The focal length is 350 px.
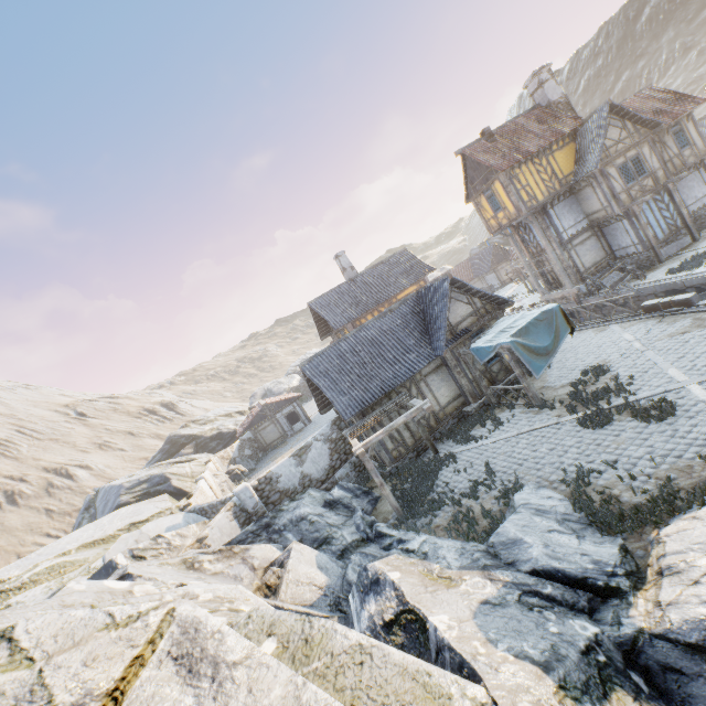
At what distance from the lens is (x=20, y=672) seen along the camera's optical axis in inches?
130

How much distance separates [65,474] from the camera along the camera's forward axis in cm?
5091

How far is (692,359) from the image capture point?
1151 cm

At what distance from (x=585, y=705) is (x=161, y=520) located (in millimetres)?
18137

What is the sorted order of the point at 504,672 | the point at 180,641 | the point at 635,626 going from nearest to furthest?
the point at 180,641 → the point at 504,672 → the point at 635,626

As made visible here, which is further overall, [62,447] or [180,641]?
[62,447]

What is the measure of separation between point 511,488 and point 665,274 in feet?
56.1

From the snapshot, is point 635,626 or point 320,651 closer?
point 320,651

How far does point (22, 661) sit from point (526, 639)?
20.1 feet

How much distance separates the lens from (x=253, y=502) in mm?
15562

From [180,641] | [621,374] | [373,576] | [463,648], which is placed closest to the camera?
[180,641]

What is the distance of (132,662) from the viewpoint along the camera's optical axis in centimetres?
350

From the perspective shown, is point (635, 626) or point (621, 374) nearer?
point (635, 626)

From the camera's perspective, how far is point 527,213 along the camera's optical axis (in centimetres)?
2328

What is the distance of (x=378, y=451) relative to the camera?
15.9m

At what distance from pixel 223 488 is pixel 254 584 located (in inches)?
802

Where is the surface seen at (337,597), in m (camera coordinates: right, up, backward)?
(-0.40, -6.12, -8.84)

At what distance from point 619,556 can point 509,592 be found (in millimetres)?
2368

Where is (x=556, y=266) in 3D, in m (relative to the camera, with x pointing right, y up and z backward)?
(13.68, 5.82, -23.73)

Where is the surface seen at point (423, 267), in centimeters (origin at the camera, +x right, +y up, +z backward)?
(580, 708, -2923)

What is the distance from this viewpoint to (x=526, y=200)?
22438 mm

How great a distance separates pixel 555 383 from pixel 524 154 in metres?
15.5

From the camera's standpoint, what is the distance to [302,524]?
494 inches
